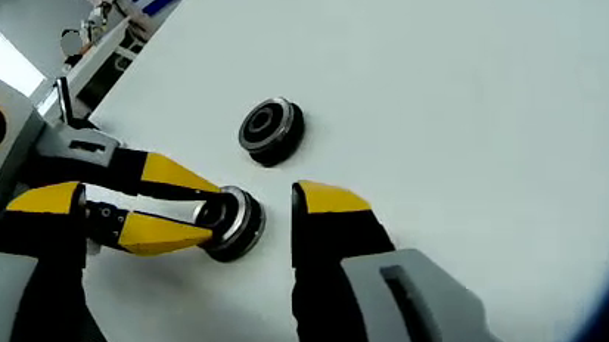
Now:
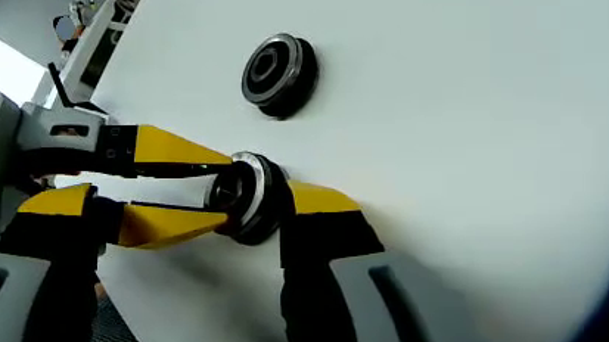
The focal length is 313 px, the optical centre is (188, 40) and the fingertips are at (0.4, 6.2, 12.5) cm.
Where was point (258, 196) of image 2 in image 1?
[238, 222]
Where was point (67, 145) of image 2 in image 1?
[82, 158]
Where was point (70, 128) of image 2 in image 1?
[87, 145]
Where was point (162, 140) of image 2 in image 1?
[166, 166]
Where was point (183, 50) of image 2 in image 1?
[190, 93]
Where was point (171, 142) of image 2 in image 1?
[173, 168]
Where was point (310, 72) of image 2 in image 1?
[297, 133]
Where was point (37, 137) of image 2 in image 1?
[56, 147]
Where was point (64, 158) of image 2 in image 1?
[77, 168]
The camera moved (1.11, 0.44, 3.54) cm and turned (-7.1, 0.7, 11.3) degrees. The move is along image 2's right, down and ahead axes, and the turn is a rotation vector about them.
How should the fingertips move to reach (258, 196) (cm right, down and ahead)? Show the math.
In image 1: (238, 222)
Lens distortion: too large to triangulate
Estimated depth: about 11.5 cm
Right of the camera: about 2.9 cm
Down from the camera: about 6.4 cm
Offset = (right, down, depth) - fingertips = (2.9, 6.4, 11.5) - (0.4, 6.2, 12.5) = (2.5, 0.2, -1.0) cm
Between the fingers? maybe
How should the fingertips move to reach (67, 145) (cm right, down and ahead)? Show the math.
In image 1: (82, 158)
Lens distortion: too large to triangulate
Estimated depth: about 15.0 cm
Right of the camera: about -6.4 cm
Down from the camera: about 5.5 cm
Offset = (right, down, depth) - fingertips = (-6.4, 5.5, 15.0) - (0.4, 6.2, 12.5) = (-6.8, -0.7, 2.5) cm
Between the fingers? no
